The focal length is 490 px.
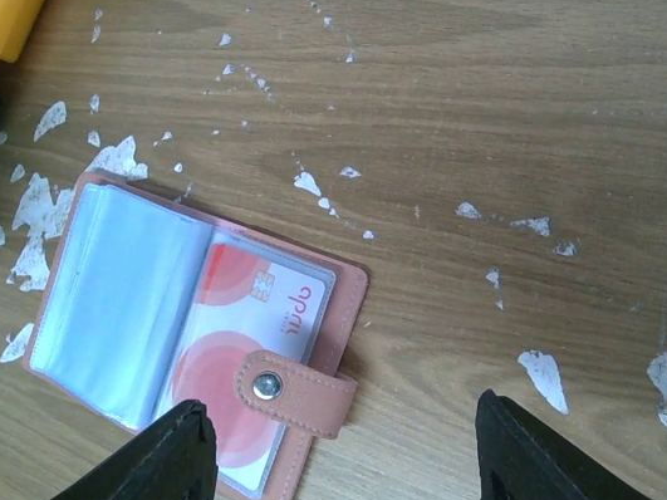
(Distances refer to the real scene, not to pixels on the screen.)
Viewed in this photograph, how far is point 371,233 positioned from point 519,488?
123mm

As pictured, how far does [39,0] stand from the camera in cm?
26.7

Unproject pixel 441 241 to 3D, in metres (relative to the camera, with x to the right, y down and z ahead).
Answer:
(0.040, -0.003, 0.181)

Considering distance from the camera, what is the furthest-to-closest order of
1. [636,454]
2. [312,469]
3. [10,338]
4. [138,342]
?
1. [10,338]
2. [138,342]
3. [312,469]
4. [636,454]

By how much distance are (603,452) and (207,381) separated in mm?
146

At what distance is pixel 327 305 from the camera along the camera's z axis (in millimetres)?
187

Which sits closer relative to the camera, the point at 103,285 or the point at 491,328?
the point at 491,328

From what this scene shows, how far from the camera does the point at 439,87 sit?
18.8cm

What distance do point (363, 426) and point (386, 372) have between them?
0.073 feet

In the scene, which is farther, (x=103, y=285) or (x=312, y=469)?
(x=103, y=285)

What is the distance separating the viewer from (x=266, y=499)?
188 millimetres

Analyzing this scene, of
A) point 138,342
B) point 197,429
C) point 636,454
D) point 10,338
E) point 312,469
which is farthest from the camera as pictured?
point 10,338

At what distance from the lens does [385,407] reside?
0.181 m

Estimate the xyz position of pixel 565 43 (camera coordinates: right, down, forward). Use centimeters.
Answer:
(8.2, -7.3, 17.2)

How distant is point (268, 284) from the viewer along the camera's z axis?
19.6cm

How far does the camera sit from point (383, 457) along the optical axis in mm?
179

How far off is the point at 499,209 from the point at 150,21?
196mm

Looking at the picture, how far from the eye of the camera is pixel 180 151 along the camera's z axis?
9.13 inches

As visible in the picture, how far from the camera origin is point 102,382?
219 millimetres

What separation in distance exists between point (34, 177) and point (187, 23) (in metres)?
0.119

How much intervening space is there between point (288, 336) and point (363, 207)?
5.8cm

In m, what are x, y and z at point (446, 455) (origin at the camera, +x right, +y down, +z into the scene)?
(0.040, 0.073, 0.171)

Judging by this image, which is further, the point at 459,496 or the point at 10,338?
the point at 10,338
